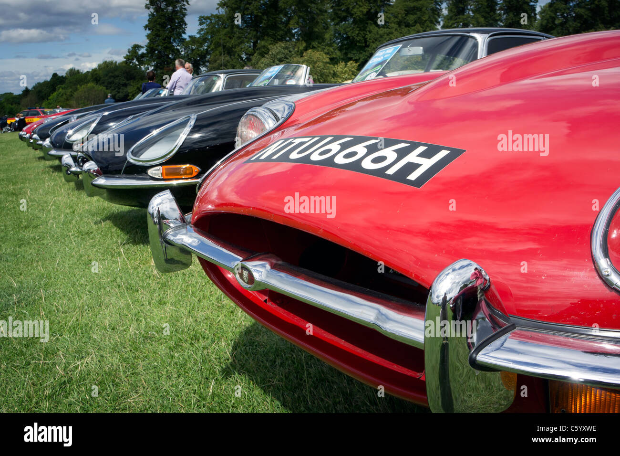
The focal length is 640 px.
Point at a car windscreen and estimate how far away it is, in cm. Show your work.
Position in the image: (419, 56)
Edges: (355, 77), (477, 45)
Size in pixels = √((477 − 355)² + (77 − 45)²) = 126 px
Physical size ≈ 74.1 cm
Depth = focal length × physical size / size in pixels = 640 × 74.1 / 126 = 376.4 cm
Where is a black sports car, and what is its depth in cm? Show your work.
Position in the image: (177, 141)
Edges: (67, 180), (335, 85)
Size in pixels = √((335 − 67)² + (180 − 85)²) = 284 px
Physical size ≈ 165.4 cm
Depth = focal length × physical size / size in pixels = 640 × 165.4 / 284 = 372.7 cm
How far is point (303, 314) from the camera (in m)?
2.066
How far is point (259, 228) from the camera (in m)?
2.368
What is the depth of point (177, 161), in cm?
356.0
